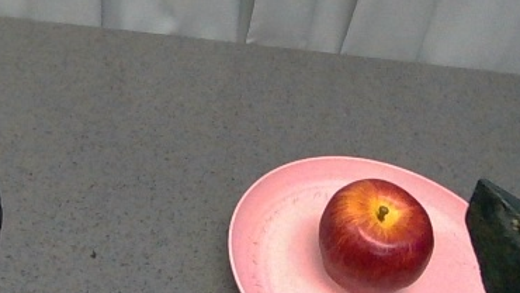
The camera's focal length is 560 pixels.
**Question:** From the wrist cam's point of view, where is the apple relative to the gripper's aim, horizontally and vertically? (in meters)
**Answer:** The offset is 0.128 meters to the right and 0.211 meters down.

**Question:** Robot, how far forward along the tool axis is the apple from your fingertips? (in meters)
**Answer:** About 0.206 meters along the axis.

